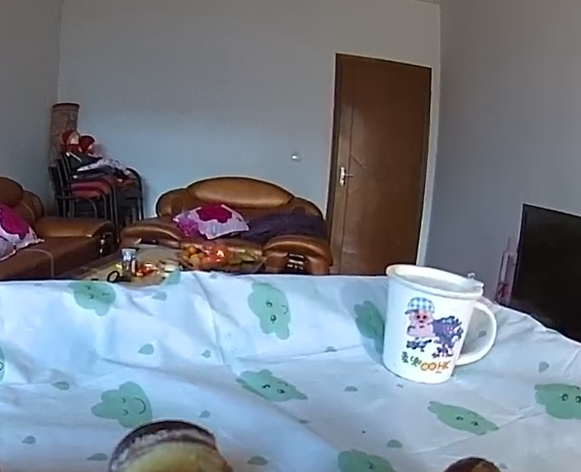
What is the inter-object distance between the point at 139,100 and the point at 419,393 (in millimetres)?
4562

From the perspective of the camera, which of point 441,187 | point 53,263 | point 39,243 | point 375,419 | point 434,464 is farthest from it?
point 441,187

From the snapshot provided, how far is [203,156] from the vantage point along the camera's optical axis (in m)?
4.54

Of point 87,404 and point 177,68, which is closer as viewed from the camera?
point 87,404

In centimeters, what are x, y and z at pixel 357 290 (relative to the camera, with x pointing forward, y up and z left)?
(58.7, -6.1, -7.9)

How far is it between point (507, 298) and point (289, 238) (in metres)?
1.79

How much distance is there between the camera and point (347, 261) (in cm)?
464.4

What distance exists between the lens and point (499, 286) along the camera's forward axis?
246.1cm

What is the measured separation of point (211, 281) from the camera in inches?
20.09

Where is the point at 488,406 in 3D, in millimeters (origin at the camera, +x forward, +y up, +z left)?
(427, -144, -190)

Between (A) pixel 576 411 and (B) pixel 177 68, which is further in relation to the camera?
(B) pixel 177 68

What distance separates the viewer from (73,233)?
3.39m

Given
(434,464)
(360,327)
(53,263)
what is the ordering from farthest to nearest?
(53,263) > (360,327) > (434,464)

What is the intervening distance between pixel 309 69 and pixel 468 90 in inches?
56.62

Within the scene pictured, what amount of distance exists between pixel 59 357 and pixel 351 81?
14.691 feet

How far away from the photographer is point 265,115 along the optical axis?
4.53 metres

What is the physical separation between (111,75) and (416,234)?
10.487 ft

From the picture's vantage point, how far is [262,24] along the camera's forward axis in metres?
4.46

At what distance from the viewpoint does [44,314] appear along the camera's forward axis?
15.89 inches

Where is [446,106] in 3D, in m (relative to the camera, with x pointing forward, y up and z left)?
(4.335, 1.215, -1.424)

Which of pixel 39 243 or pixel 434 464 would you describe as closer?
pixel 434 464

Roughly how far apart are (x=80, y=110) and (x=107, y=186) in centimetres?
110.8

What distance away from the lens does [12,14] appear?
360.9cm
